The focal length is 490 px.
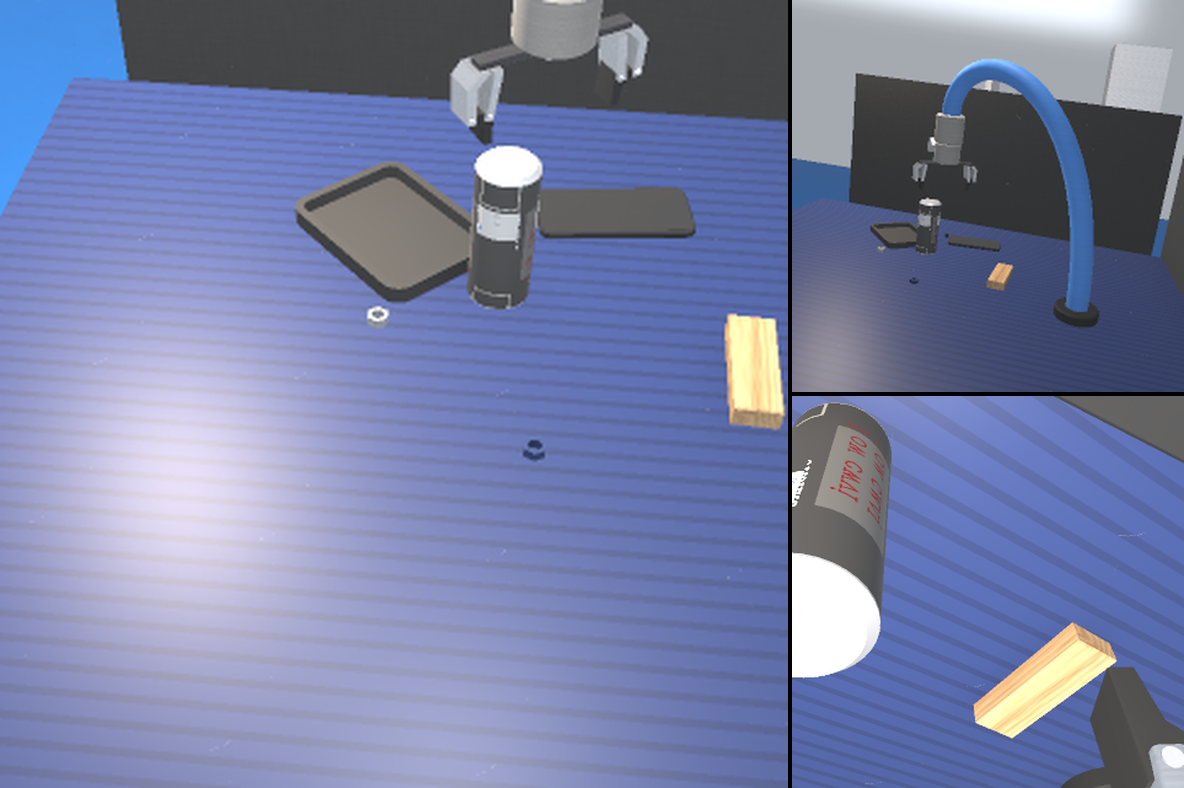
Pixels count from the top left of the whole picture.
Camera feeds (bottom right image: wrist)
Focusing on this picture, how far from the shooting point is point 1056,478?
0.915 ft

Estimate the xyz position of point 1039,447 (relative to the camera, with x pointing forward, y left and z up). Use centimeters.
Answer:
(26.5, -2.7, 7.7)

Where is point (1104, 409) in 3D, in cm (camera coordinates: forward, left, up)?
(24.8, -5.7, 9.0)

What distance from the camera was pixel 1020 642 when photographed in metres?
0.361

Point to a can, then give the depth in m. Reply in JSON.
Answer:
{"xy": [812, 550], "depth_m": 0.140}

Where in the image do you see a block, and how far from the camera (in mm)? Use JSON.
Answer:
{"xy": [1044, 681], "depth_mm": 361}

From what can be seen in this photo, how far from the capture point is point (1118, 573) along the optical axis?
1.081ft

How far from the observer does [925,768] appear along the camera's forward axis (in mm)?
456

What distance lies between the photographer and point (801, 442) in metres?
0.198

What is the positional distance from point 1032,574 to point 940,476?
0.092 m

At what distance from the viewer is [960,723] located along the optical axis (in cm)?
41.6

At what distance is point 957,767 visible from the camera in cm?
46.0

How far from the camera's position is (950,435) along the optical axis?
10.00 inches
